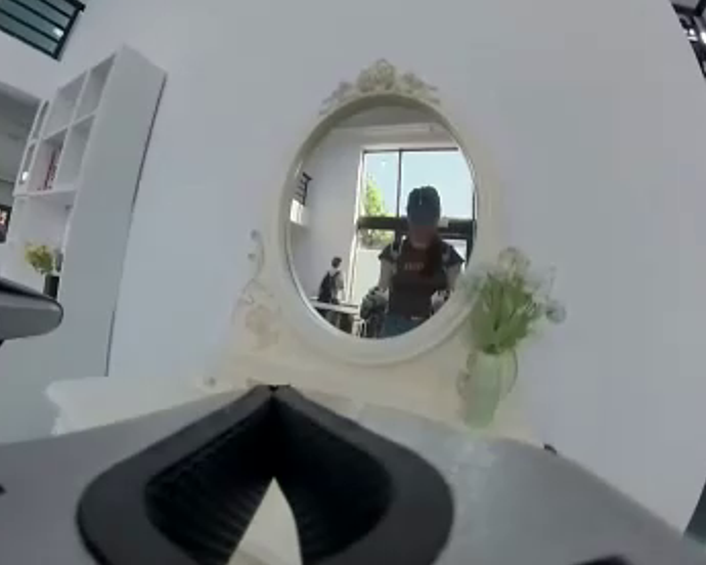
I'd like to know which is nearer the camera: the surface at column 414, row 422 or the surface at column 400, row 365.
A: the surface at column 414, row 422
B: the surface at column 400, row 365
A: the surface at column 414, row 422
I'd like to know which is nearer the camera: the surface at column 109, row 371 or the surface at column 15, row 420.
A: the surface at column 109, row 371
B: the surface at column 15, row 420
B: the surface at column 15, row 420
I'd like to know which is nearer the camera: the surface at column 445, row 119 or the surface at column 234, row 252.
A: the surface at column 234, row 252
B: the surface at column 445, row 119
B: the surface at column 445, row 119
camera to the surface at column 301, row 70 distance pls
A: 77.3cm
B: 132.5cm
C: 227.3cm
A: 77.3cm
